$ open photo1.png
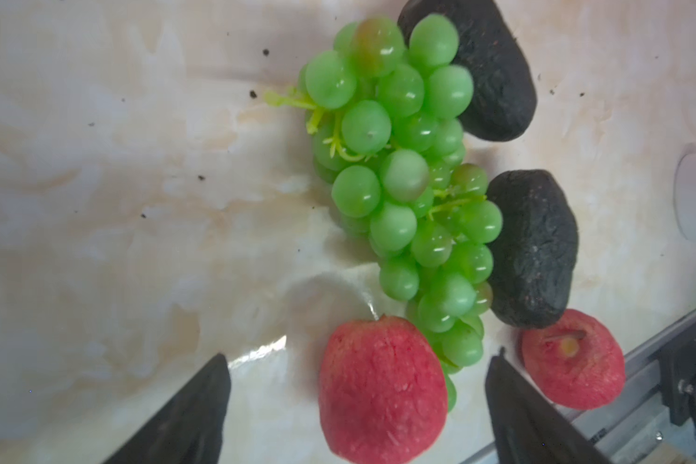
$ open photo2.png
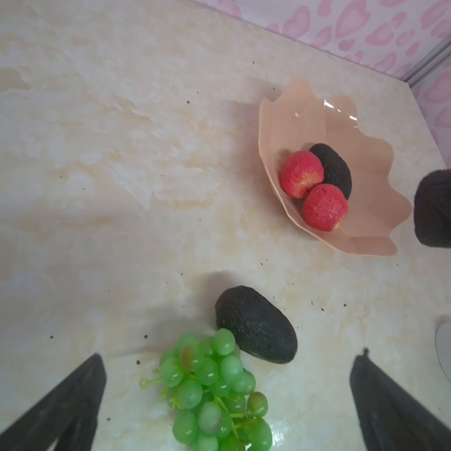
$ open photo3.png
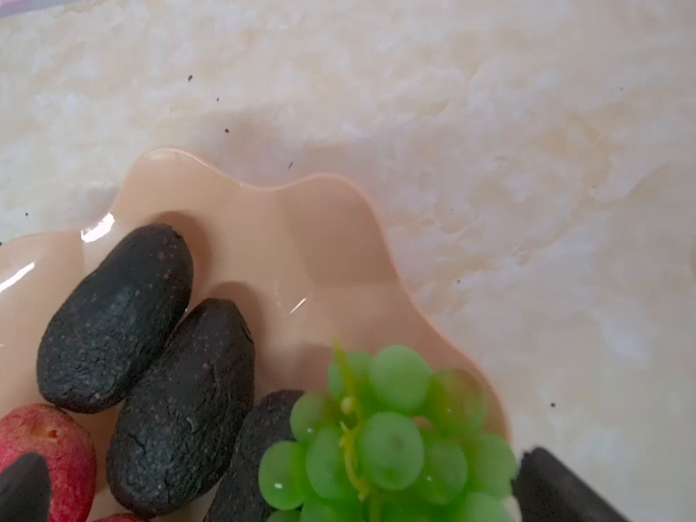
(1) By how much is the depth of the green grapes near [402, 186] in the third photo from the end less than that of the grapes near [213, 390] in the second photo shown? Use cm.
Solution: 8.3
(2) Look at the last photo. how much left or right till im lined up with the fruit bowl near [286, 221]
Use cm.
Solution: 0.6 right
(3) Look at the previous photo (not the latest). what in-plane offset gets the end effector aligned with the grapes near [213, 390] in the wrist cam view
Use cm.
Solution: 0.8 left, then 10.8 down
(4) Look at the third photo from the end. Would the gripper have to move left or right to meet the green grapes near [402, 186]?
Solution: right
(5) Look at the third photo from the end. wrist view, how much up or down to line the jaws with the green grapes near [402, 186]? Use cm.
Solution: 3.9 up
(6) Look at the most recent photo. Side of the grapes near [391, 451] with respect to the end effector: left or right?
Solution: right
